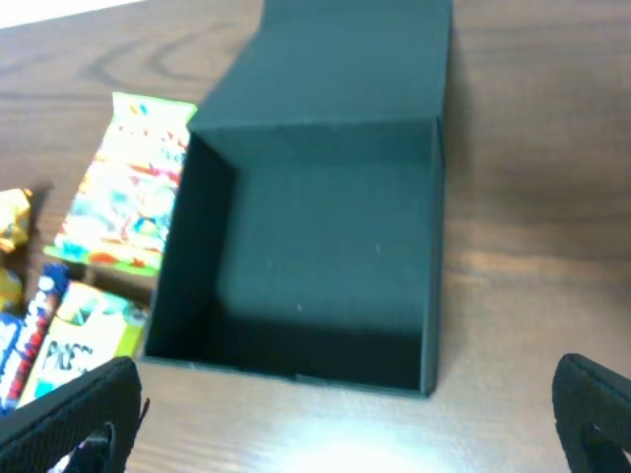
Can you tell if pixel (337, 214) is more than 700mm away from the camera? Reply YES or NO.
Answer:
NO
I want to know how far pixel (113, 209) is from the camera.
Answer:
424mm from the camera.
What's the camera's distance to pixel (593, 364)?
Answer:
The depth is 81mm.
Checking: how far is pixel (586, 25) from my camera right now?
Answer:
Roughly 344mm from the viewpoint.
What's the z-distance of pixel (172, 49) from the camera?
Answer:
Approximately 494mm.
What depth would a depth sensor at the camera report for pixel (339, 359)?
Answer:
It's roughly 332mm from the lens.
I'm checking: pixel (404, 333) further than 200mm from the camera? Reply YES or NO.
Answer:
YES
